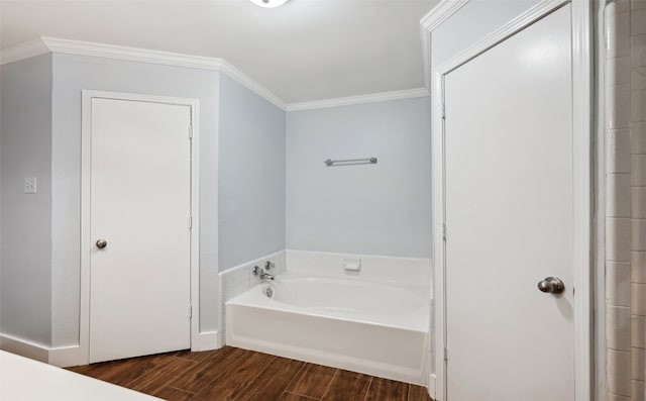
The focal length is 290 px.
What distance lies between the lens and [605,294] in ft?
3.06

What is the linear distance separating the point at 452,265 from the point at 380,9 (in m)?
1.53

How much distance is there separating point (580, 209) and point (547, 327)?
503mm

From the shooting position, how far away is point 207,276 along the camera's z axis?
2295mm

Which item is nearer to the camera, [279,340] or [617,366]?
[617,366]

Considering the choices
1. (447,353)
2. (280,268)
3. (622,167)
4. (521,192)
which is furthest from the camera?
(280,268)

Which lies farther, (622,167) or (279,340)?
(279,340)

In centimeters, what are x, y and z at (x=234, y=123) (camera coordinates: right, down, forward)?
(-77, -67, 251)

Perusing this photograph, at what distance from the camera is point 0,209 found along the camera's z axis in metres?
2.22

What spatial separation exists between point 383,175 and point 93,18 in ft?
8.28

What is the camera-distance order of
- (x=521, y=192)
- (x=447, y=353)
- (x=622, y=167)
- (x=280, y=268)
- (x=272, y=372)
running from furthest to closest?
(x=280, y=268) > (x=272, y=372) > (x=447, y=353) > (x=521, y=192) > (x=622, y=167)

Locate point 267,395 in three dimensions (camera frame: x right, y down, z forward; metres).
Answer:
(-0.34, 1.19, 1.77)

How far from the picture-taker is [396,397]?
1754 mm

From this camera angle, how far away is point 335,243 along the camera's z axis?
3.15 metres

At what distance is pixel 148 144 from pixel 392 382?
2.42 metres

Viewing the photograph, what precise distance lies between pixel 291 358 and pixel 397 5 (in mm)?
2463

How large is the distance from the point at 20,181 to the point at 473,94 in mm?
3100

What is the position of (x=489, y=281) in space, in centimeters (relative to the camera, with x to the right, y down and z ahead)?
(81, 39, 140)

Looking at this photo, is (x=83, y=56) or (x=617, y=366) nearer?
(x=617, y=366)

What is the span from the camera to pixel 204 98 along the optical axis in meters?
2.30

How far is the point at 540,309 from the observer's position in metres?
1.19

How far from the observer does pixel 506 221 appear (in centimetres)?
132

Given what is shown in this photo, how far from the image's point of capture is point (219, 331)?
232 cm
